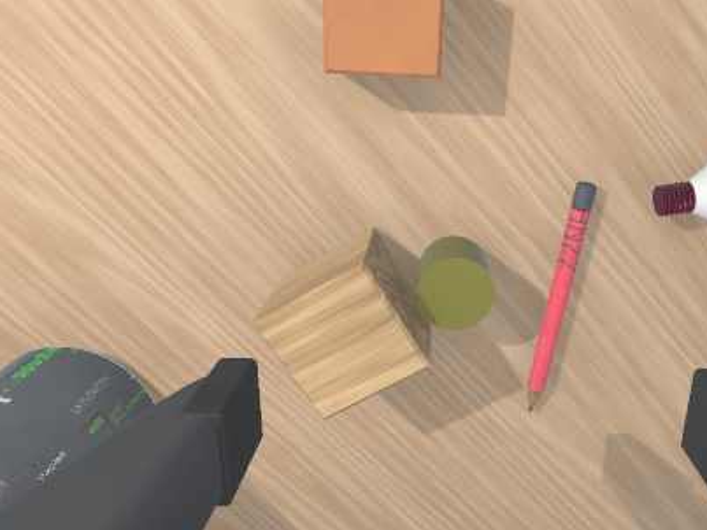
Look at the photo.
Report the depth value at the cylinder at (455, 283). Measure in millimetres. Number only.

222

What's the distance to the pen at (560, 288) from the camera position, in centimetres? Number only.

23.8

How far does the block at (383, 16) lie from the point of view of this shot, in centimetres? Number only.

19.4

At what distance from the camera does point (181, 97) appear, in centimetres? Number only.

24.0

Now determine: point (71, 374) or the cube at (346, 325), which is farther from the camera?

point (71, 374)

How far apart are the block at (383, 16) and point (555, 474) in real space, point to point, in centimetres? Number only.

21.3

